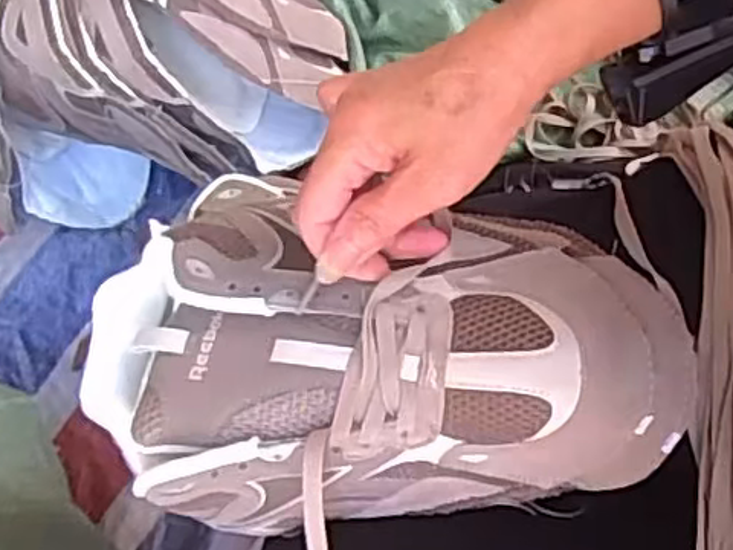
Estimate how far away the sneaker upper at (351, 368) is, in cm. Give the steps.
Edge pixels: (92, 322), (694, 418)
Physical size ~ 27.1 cm
Apparent size = sqrt((694 - 92)**2 + (418 - 322)**2) = 610 px
Focal length ~ 890 px
Distance from the camera = focal length * physical size / apparent size = 890 * 27.1 / 610 = 39.5 cm
